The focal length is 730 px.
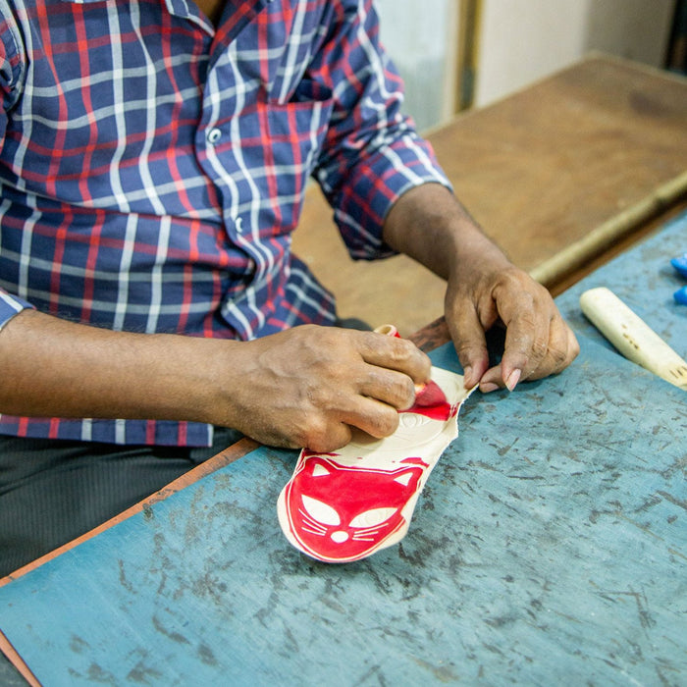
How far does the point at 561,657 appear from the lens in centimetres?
59

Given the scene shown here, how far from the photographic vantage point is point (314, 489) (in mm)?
738

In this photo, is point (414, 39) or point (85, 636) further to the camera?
point (414, 39)

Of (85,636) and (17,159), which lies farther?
(17,159)

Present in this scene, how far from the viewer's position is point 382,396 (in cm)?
78

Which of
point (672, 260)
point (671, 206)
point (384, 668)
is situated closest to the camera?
point (384, 668)

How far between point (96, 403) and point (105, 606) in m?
0.24

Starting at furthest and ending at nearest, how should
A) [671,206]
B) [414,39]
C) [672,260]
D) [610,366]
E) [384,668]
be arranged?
1. [414,39]
2. [671,206]
3. [672,260]
4. [610,366]
5. [384,668]

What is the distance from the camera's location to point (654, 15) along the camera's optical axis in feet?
11.4

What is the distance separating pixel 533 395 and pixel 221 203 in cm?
48

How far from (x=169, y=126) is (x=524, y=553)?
0.66m

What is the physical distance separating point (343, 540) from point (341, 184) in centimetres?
70

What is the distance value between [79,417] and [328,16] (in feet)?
2.17

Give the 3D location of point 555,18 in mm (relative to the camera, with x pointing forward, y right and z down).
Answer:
(2938, 860, -1317)

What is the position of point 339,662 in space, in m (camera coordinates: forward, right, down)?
(0.59, 0.00, 0.26)

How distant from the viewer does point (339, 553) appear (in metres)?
0.67

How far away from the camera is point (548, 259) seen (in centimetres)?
143

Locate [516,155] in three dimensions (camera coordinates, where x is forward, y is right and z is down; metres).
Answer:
(1.75, 0.42, -0.45)

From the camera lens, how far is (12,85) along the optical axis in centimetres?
80

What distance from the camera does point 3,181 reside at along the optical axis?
34.7 inches

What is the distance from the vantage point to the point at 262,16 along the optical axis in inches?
37.0

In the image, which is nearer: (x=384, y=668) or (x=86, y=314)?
(x=384, y=668)

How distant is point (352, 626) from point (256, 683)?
0.30 feet
